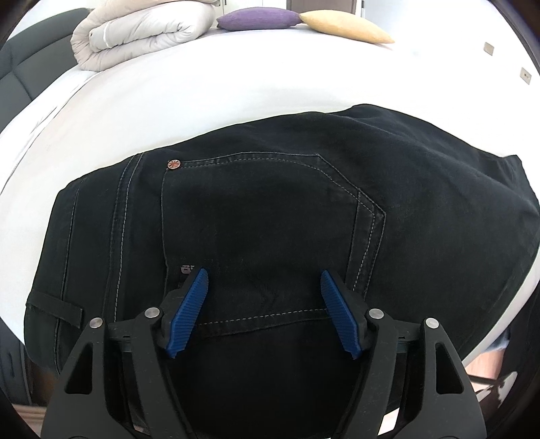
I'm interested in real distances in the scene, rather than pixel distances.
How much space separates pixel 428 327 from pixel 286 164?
0.136 meters

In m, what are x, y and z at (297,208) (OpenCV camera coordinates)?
(0.022, -0.010, 0.142)

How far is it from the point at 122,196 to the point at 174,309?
5.40 inches

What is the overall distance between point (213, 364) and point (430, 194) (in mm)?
205

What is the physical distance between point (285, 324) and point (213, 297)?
0.160 feet

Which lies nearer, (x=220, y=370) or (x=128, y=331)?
(x=128, y=331)

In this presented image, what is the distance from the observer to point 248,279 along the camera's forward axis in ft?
0.437

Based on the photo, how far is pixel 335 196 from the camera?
14.3 cm

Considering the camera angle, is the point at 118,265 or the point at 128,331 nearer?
the point at 128,331

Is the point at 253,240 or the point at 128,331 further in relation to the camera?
the point at 253,240

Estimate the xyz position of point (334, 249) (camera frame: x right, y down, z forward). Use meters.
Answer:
(0.046, 0.017, 0.133)

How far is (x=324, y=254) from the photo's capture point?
0.133 meters

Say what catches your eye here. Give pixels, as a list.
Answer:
- purple cushion (259,17)
- white bed sheet (209,101)
- yellow cushion (347,25)
- rolled beige duvet (141,29)

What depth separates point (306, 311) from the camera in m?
0.121

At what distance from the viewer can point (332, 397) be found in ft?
0.306

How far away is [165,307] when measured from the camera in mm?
84

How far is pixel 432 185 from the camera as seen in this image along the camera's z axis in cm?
13.7

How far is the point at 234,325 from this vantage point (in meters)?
0.121
